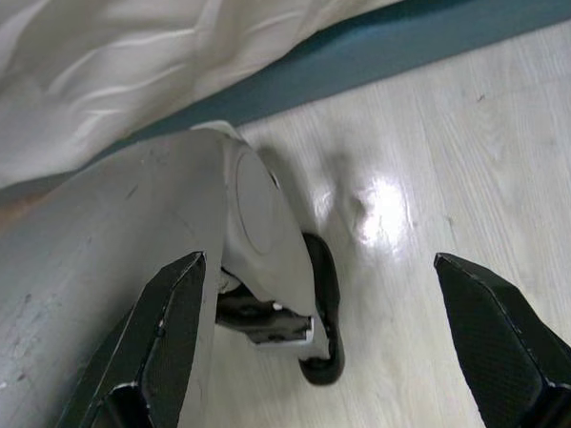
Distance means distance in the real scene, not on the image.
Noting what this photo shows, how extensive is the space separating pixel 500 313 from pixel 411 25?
362 millimetres

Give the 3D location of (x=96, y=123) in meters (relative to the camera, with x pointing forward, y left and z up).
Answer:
(0.285, 0.139, 0.067)

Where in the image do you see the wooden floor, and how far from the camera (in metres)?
[462,160], 0.528 metres

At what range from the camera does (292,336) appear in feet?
1.35

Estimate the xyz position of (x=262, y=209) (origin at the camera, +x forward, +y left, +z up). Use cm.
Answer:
(26.8, 1.6, 0.3)

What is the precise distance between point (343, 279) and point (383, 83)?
284 mm

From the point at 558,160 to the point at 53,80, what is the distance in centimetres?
57.5

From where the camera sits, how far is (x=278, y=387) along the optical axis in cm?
56.6

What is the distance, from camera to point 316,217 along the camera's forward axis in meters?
0.56

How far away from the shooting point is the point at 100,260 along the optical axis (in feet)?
0.34

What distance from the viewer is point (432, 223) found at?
535mm

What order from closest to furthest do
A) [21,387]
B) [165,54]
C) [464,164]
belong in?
[21,387] → [165,54] → [464,164]

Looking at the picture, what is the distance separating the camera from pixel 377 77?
513 mm

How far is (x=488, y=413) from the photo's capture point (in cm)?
8.4

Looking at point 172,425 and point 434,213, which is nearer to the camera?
point 172,425

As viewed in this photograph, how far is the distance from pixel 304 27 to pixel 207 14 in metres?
0.09

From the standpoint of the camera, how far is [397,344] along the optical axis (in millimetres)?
542

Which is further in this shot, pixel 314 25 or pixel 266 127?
pixel 266 127
